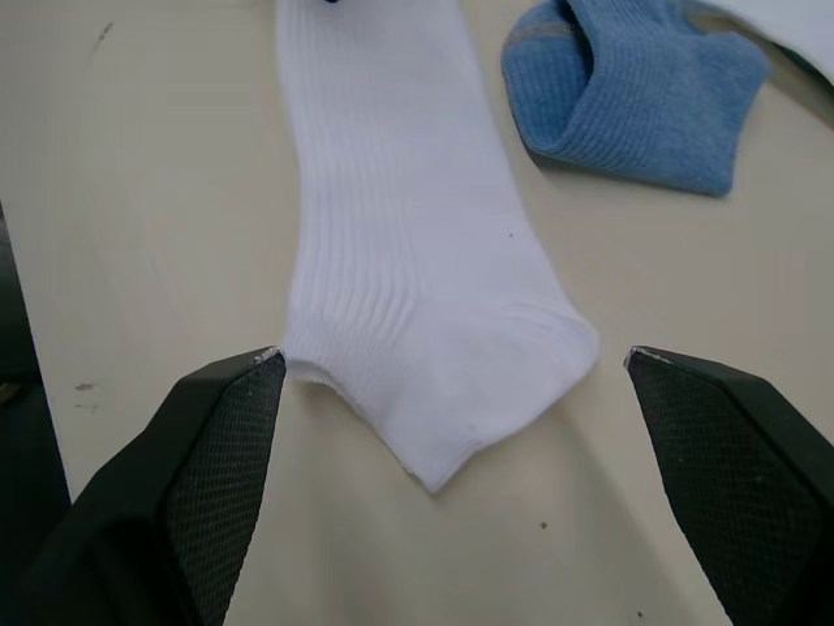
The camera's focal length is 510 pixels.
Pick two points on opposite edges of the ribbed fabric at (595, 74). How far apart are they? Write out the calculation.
True span: about 10.3 cm
Edges: (504, 52), (747, 113)
Apparent span = sqrt((747 - 504)^2 + (113 - 52)^2) = 251 px
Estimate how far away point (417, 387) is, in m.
0.146
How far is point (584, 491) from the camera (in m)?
0.144
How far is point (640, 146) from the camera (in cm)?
18.9
